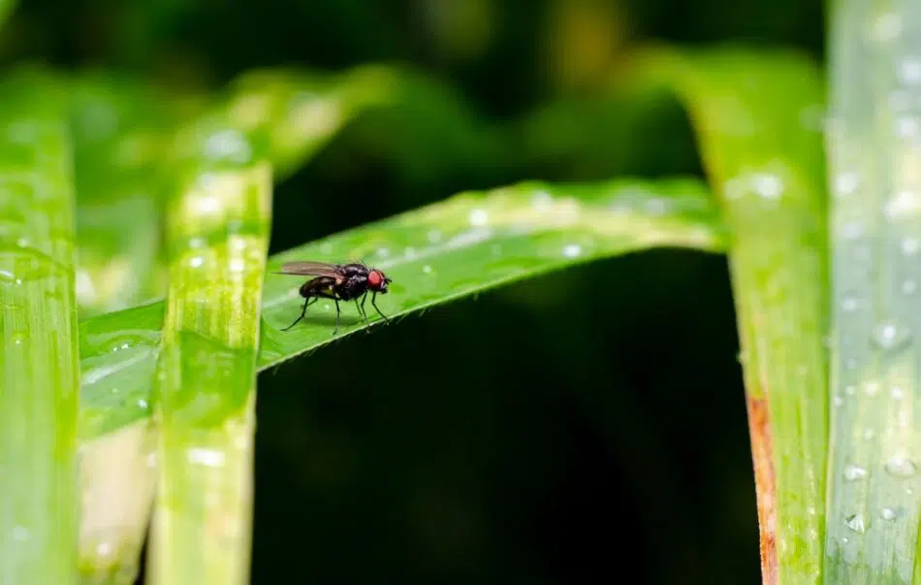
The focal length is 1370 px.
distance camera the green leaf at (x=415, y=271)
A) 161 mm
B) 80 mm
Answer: B) 80 mm
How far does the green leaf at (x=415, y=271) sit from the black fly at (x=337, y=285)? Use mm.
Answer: 5 mm
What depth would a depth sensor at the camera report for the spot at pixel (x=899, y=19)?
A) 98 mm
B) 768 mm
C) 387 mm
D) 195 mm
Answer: A) 98 mm
